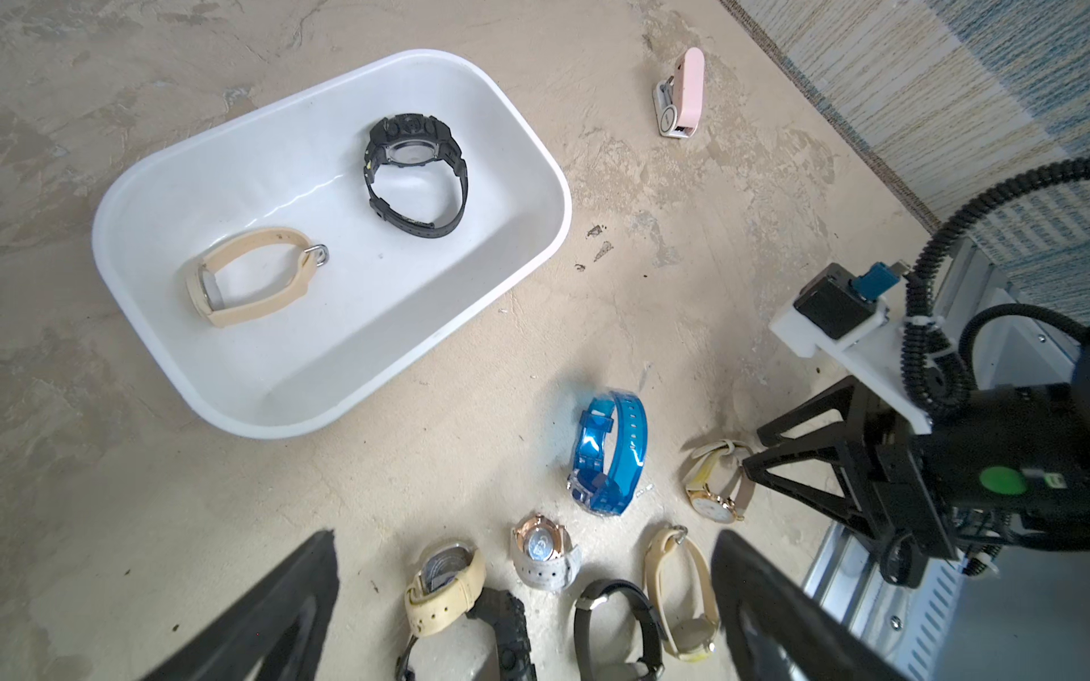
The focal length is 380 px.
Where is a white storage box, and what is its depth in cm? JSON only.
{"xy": [282, 365], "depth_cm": 24.4}
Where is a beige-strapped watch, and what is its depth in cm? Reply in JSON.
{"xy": [254, 277], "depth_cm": 25.3}
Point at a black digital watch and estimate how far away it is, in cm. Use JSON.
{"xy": [413, 171], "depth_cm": 30.0}
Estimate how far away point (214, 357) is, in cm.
21.1
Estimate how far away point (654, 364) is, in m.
0.313
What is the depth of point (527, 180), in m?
0.290
